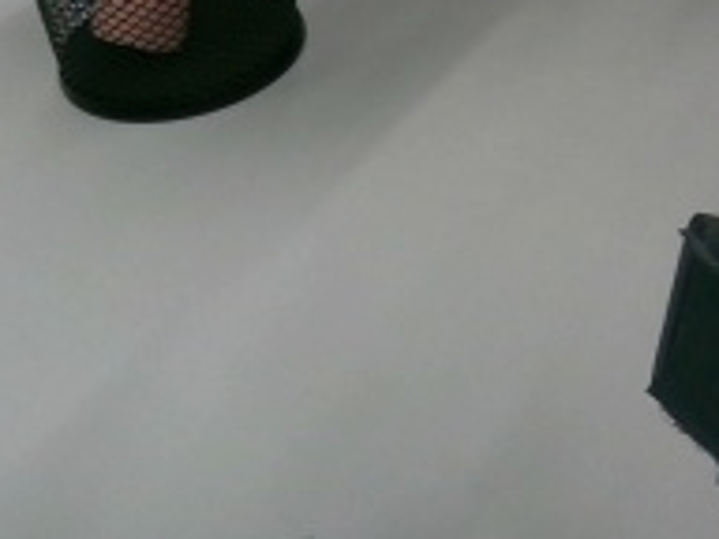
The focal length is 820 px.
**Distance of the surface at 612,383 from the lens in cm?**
16.4 centimetres

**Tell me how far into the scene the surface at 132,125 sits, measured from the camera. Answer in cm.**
24.2 centimetres

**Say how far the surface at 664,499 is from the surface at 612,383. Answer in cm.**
2.5 centimetres

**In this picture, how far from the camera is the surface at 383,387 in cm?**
16.6 centimetres

